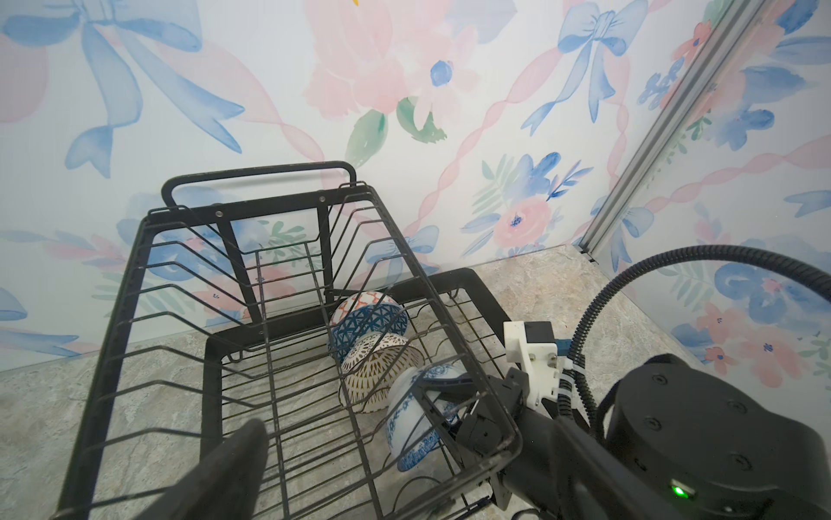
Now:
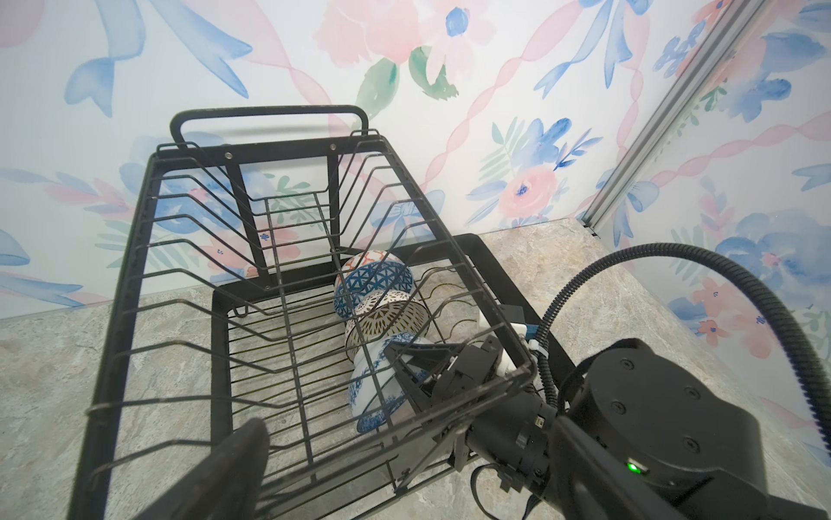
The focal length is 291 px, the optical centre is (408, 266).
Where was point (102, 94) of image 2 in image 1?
[100, 158]
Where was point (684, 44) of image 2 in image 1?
[666, 79]
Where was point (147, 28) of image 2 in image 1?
[144, 98]
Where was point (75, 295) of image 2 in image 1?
[71, 345]
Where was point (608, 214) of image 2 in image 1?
[605, 240]
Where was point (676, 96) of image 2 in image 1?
[662, 126]
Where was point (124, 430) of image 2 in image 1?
[113, 489]
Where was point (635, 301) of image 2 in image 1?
[637, 329]
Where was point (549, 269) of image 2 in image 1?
[548, 299]
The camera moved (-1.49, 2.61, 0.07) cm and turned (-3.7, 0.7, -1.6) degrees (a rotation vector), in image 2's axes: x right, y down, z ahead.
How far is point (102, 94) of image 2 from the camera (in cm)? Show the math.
Match in image 1: (100, 158)
Lens distortion: small, but non-square pixels can throw off triangulation
Depth ≈ 28.1 cm
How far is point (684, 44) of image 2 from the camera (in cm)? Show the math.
Match in image 1: (666, 79)
Lens distortion: small, but non-square pixels can throw off triangulation
Depth ≈ 48.4 cm
